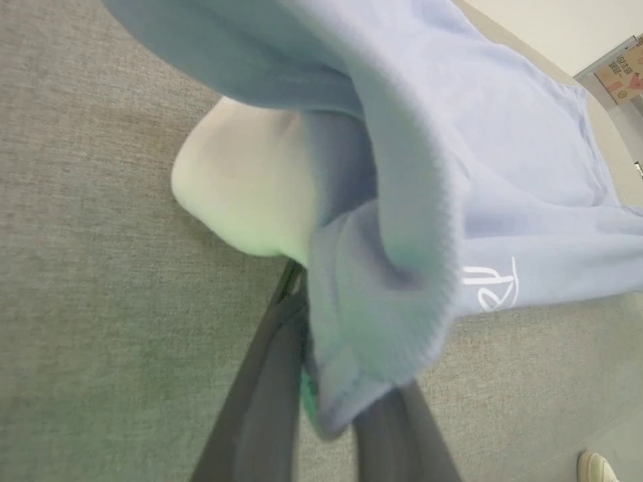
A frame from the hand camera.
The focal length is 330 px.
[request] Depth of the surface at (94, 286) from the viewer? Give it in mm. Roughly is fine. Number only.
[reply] 106
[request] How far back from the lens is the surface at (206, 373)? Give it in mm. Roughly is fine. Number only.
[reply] 119
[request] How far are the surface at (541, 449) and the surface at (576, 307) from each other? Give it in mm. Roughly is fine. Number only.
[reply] 112
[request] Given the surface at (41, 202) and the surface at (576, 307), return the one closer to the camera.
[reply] surface at (41, 202)
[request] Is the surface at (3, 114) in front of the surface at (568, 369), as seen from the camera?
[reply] yes
